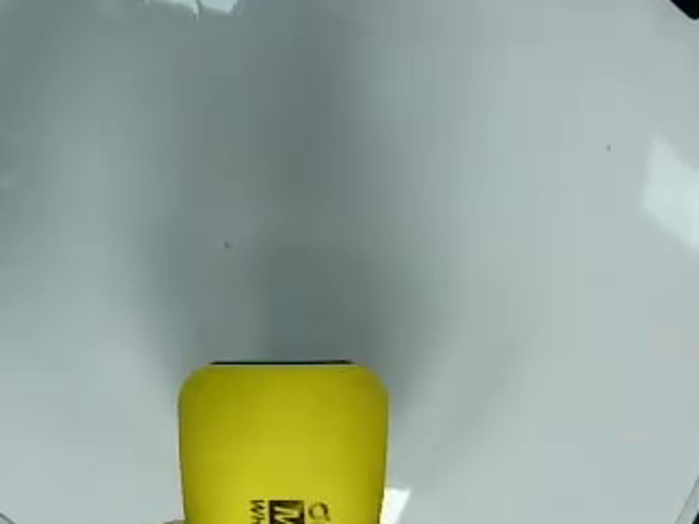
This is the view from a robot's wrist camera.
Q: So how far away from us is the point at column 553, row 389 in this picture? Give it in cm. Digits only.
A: 17.1
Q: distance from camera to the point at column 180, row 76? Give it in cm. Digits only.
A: 17.3
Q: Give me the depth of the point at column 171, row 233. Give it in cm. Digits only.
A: 16.5
